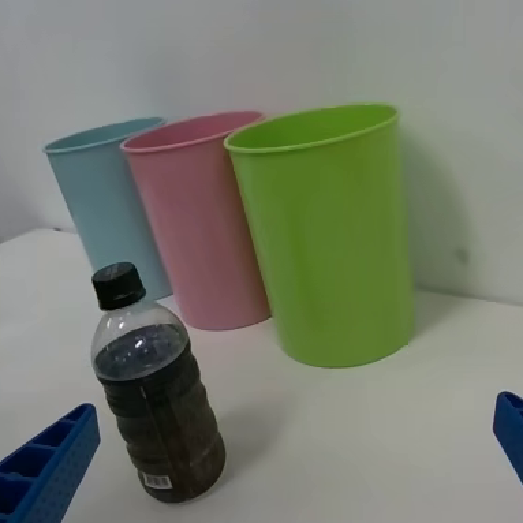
For my lab report, what is the width of the black cap at [118, 286]? Tell me briefly.
=> Edge to edge, the black cap at [118, 286] spans 3.0 centimeters.
The black cap at [118, 286] is how far from the camera? Tell me briefly.
=> The black cap at [118, 286] is at a depth of 35.1 centimeters.
